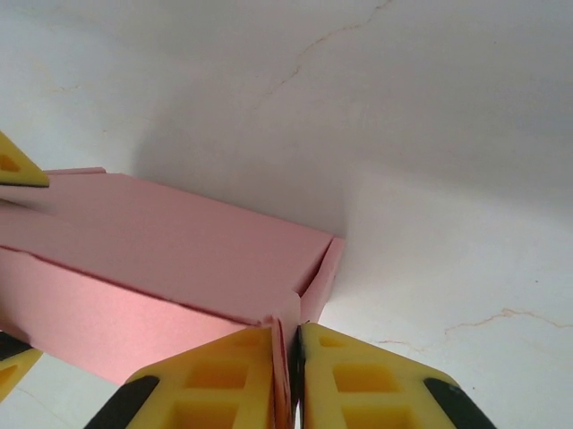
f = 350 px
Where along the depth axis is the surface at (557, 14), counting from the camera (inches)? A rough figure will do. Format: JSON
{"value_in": 6}
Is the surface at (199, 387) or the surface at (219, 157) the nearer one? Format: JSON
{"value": "surface at (199, 387)"}
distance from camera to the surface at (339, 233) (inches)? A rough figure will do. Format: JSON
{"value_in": 8}
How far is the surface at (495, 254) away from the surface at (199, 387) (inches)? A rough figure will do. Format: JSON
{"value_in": 6}
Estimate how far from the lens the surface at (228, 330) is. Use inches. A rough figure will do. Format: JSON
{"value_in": 3}
